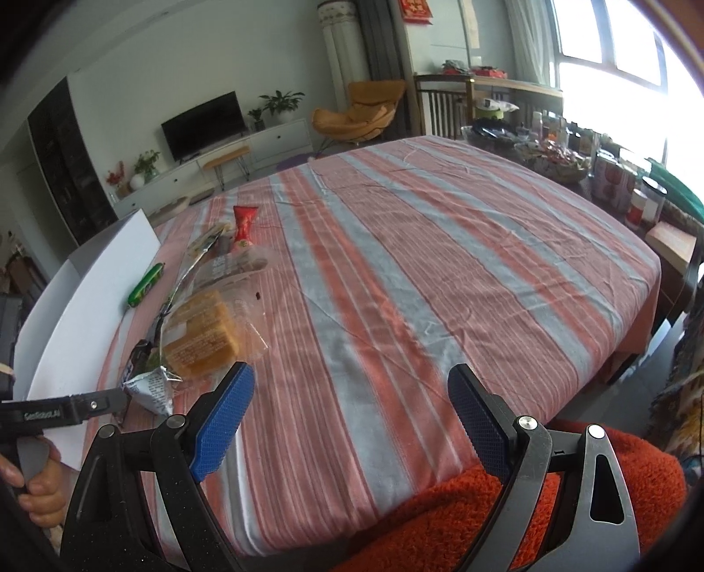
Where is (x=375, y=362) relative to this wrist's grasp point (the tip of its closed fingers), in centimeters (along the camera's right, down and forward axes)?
(2.2, 2.3, 8.9)

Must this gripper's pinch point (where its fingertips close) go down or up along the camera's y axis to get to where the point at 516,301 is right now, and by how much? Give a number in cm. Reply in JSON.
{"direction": "up", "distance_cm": 2.6}

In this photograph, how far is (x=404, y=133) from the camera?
2.395m

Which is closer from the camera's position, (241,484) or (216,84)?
(241,484)

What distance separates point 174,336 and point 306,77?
10.380ft

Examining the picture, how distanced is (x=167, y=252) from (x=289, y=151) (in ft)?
8.487

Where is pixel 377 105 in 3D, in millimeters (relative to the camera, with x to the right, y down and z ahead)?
(263, -1655, 2010)

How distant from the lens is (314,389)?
0.210 metres

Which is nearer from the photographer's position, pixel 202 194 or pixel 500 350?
pixel 500 350

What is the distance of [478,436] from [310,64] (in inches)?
131.22

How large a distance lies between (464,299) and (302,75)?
3153 mm

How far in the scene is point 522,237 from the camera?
29.7 cm

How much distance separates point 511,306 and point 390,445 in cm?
17.0

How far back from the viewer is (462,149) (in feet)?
1.911

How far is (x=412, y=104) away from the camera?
2.106 m

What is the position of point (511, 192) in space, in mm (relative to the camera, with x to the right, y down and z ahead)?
(284, -172, 390)

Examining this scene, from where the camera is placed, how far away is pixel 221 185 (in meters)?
2.493

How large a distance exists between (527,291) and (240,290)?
296 millimetres

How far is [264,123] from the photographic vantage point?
244.3 cm

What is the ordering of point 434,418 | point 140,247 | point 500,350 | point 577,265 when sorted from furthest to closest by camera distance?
1. point 140,247
2. point 577,265
3. point 500,350
4. point 434,418

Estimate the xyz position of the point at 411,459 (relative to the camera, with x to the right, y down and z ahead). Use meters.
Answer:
(0.043, 0.114, 0.155)

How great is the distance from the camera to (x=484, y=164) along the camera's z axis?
0.495 meters

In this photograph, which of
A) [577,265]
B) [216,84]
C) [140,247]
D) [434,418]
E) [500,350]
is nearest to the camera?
[434,418]

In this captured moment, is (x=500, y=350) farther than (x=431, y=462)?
Yes

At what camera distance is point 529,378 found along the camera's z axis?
0.174m

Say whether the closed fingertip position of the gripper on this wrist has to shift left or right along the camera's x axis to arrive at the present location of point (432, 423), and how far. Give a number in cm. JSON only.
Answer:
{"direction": "right", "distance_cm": 5.9}

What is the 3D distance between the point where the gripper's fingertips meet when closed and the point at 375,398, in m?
0.082
